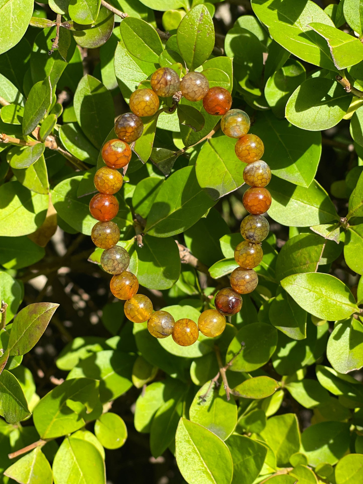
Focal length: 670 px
The range from the camera to the green leaf near (321, 294) is 19 centimeters.
Judging from the image, the beaded bracelet is about 8 centimeters long.
The longest visible dimension of the green leaf near (321, 294) is 2 centimeters.
Side to side, the width of the beaded bracelet is about 5 centimeters.
A string stretched from the bead with crackle pattern near (138, 309) to the green leaf near (321, 294) would measure 5 centimeters.
